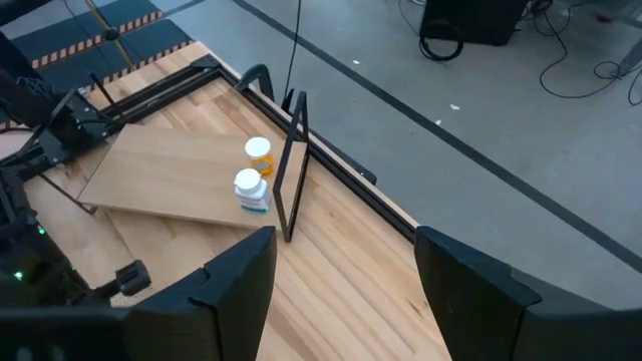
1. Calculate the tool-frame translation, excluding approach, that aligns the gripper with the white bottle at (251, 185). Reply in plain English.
Shift 11.6 centimeters to the left and 12.9 centimeters down.
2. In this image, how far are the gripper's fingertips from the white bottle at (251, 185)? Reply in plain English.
It's 41.9 centimeters.
